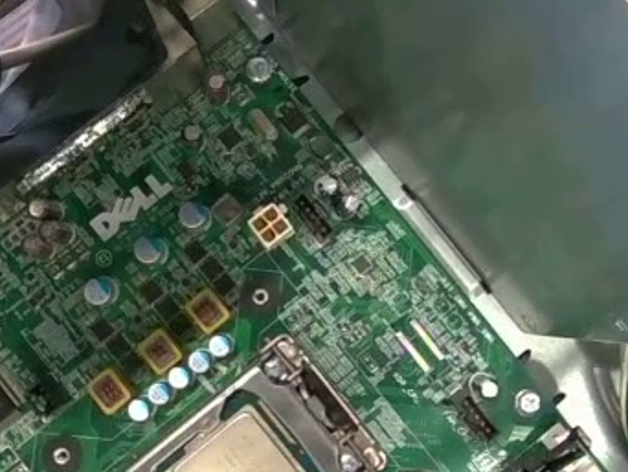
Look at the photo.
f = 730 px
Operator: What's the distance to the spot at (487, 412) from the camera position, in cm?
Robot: Roughly 22.1 centimeters from the viewpoint.
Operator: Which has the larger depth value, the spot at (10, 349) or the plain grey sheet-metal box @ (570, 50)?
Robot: My answer is the spot at (10, 349).
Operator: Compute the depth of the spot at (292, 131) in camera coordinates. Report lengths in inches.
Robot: Depth: 9.0 inches.
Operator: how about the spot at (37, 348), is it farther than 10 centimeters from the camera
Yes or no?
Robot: Yes
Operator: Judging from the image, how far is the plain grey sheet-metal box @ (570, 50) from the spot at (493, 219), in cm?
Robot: ~8.5 centimeters
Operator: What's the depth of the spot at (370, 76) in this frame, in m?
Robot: 0.191 meters, roughly.
